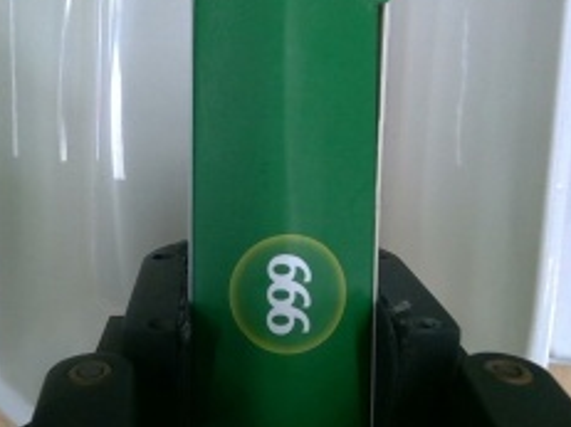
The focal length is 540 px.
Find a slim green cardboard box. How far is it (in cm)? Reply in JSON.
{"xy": [287, 16], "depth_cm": 7.8}
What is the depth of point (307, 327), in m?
0.08
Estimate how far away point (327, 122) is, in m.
0.08
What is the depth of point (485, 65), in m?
0.28
